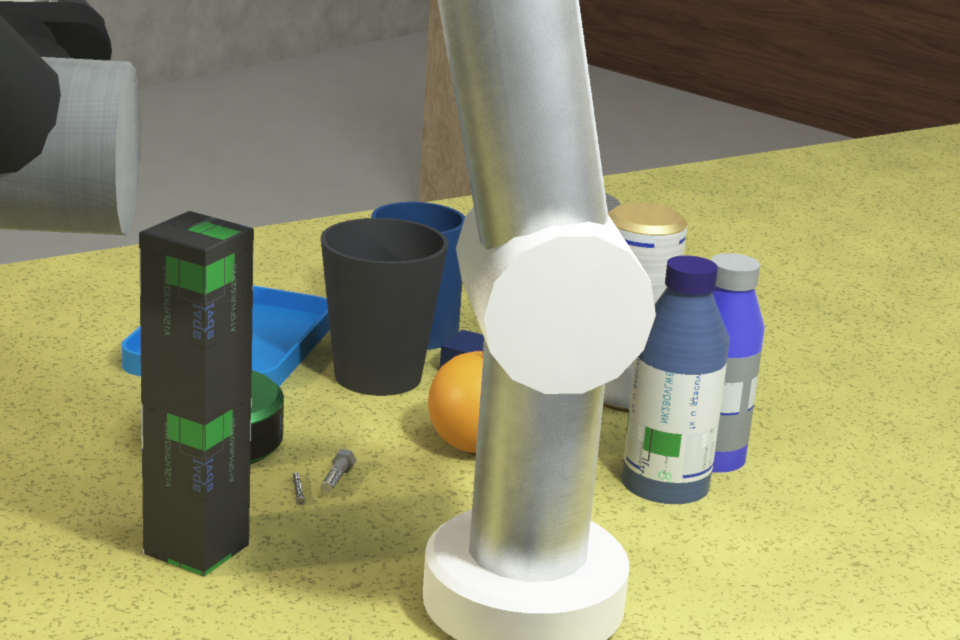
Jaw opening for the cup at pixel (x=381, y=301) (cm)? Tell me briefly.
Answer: Maybe 7.2 centimeters.
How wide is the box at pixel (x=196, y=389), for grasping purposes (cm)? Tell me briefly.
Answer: 5.8 centimeters
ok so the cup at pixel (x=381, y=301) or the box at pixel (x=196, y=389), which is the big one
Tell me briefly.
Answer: The box wins.
